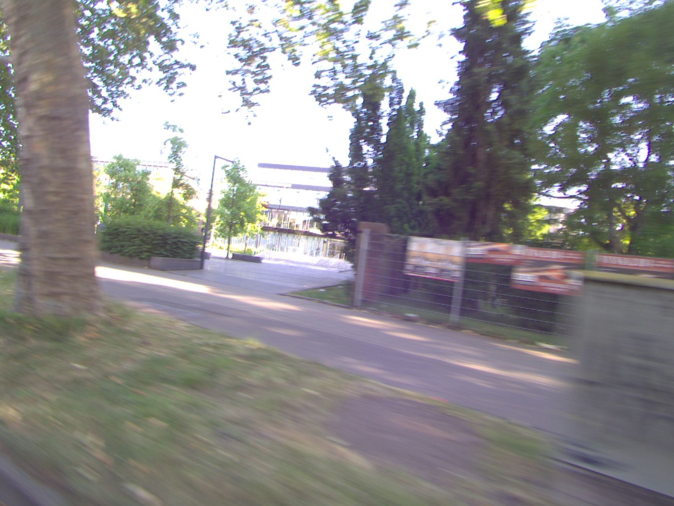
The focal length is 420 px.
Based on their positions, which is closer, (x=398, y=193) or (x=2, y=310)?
(x=2, y=310)

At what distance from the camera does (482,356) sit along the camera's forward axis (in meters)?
6.58

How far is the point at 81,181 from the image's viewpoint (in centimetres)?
473

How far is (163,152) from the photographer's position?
25535 millimetres

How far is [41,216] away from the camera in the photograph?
179 inches

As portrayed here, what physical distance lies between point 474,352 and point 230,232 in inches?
1056

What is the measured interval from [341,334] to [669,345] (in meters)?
5.22

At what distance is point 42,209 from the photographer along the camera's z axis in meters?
4.53

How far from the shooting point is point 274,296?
37.9 ft

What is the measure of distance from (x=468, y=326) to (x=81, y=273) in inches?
290

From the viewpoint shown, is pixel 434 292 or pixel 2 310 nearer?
pixel 2 310

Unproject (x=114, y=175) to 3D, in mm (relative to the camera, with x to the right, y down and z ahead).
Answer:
(-18601, -6229, 35428)

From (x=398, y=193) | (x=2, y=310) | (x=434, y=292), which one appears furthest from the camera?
(x=398, y=193)

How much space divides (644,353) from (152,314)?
21.8ft

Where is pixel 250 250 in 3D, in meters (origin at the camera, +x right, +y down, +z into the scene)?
(-12.99, -0.28, 62.63)

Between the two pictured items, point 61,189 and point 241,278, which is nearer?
point 61,189

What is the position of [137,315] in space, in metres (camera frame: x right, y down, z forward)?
(-2.99, 0.90, 6.28)

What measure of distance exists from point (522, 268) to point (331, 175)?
1126 cm

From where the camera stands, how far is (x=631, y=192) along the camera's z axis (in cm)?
1000

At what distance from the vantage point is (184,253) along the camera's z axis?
16583 millimetres

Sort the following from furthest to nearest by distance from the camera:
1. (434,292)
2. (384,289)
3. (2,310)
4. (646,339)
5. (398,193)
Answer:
(398,193), (384,289), (434,292), (2,310), (646,339)

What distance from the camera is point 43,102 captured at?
4429 mm

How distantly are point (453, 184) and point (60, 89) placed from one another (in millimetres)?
11638
